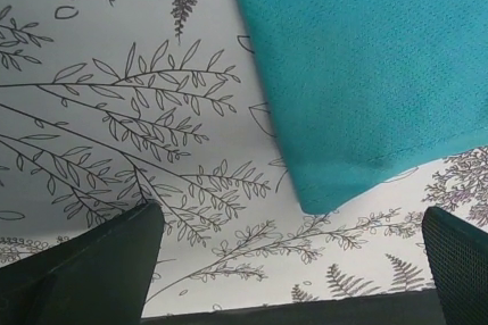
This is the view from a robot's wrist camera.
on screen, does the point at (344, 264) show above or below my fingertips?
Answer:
In the 2D image, the point at (344, 264) is below the fingertips.
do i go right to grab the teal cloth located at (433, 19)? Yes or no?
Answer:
yes
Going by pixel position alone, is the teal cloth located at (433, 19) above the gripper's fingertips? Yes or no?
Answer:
Yes.
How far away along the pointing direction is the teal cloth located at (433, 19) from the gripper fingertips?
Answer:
Looks like 3.1 centimetres.
